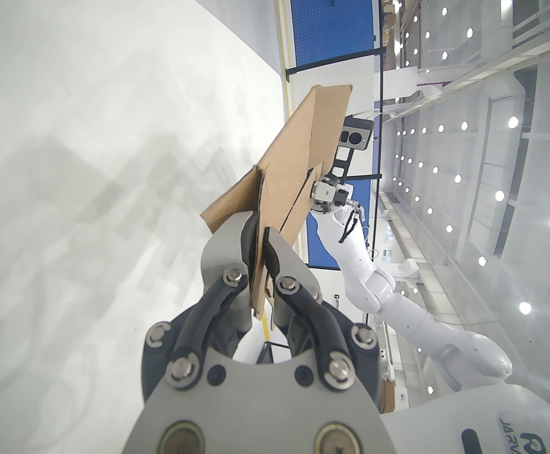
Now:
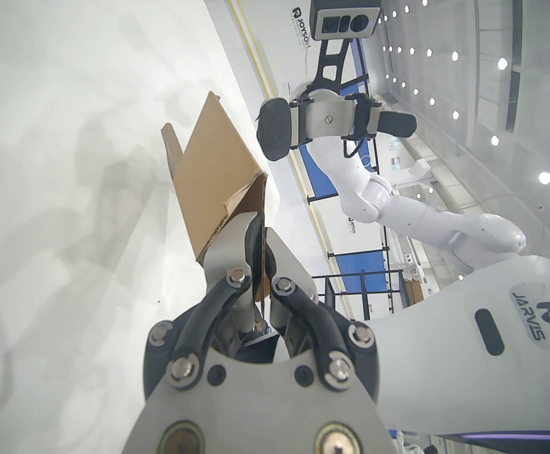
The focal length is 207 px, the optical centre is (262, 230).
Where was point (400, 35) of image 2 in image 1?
[413, 149]
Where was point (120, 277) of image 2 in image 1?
[146, 303]
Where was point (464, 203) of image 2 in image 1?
[445, 312]
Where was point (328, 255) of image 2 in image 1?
hidden
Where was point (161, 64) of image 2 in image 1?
[240, 123]
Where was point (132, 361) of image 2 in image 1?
[122, 399]
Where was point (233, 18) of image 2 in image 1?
[283, 95]
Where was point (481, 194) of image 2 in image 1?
[463, 307]
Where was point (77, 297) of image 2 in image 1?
[104, 314]
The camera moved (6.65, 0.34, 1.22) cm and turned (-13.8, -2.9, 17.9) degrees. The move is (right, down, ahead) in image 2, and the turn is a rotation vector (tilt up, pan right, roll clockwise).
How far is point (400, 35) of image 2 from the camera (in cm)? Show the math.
Match in image 1: (413, 149)
Lens distortion: too large to triangulate
Depth by eye ≈ 452.2 cm
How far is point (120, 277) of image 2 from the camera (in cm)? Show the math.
Match in image 1: (146, 303)
Lens distortion: small
With the camera's turn undone = (146, 303) rotated by (13.8, 2.9, -17.9) degrees = (185, 277)
Disparity in x = 185 - 120 = 65 px
Pixels from centre = 185 - 262 = -77 px
Depth = (focal length · move right - pixels from centre · move ahead) / disparity = (207 · 6.65 - (-77) · 1.22) / 65 = (1376.55 - (-93.94)) / 65 = 1470.49 / 65 = 22.6 cm
